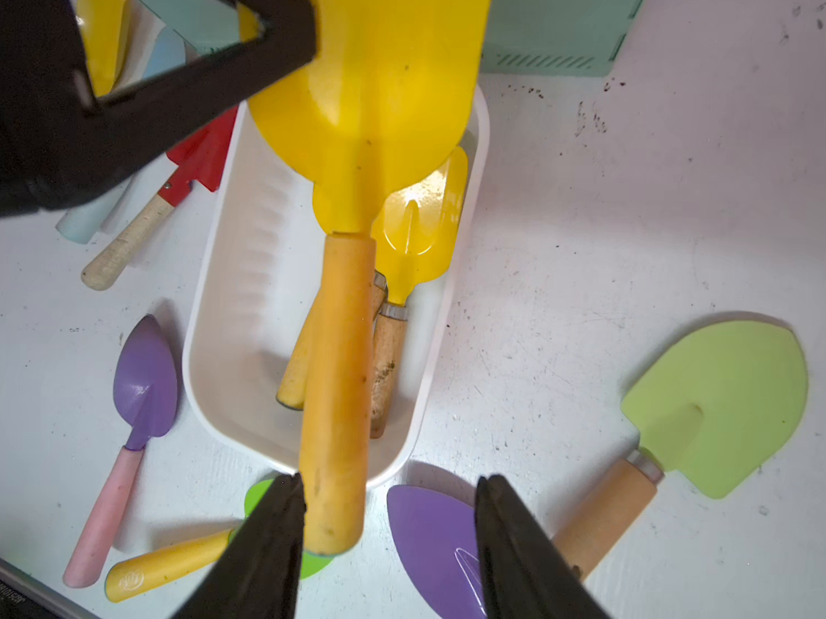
What's the along-axis gap between the gripper tips and the yellow shovel at (361, 120)? Tell me briefly.
Around 3.2 inches to go.

what correction lines the end effector up with the yellow shovel at (361, 120)? horizontal and vertical
Answer in a sentence.
Move the gripper 0.6 inches left and 3.0 inches up.

